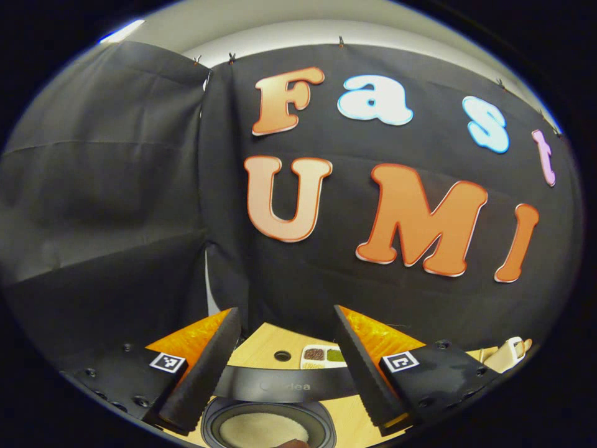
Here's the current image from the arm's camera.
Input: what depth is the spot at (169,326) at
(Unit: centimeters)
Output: 65.0 cm
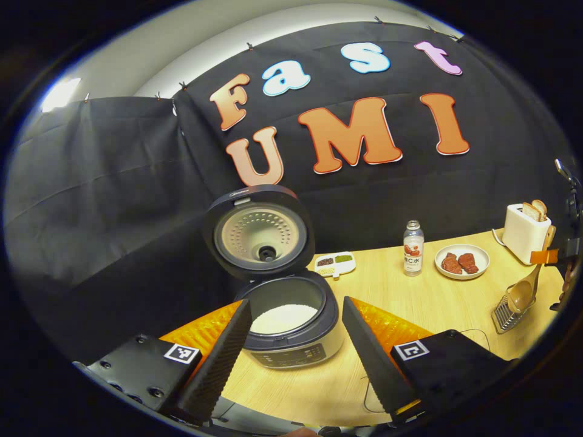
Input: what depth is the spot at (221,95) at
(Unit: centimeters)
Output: 80.8 cm
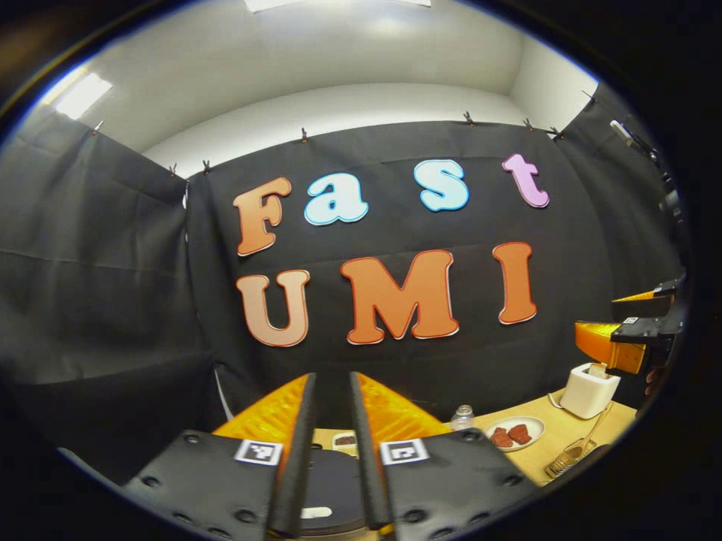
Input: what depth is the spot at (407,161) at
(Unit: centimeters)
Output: 80.6 cm
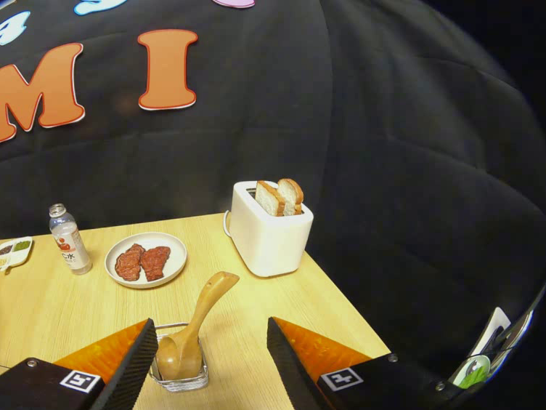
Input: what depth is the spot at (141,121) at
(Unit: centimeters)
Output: 53.1 cm
